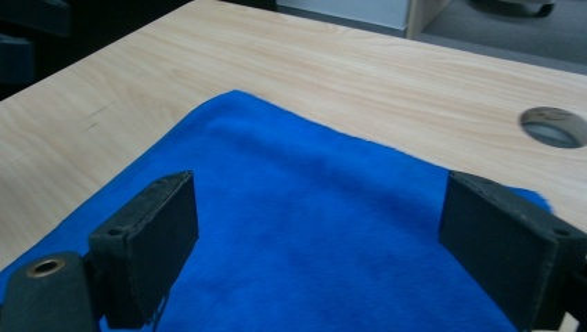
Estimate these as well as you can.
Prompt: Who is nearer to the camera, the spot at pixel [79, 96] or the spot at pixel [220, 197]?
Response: The spot at pixel [220, 197] is nearer.

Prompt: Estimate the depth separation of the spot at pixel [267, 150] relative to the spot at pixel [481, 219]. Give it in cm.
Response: 17.8 cm behind.

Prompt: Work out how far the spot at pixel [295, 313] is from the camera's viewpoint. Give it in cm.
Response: It's about 17.5 cm away.

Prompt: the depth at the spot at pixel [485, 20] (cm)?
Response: 147.0 cm or so.

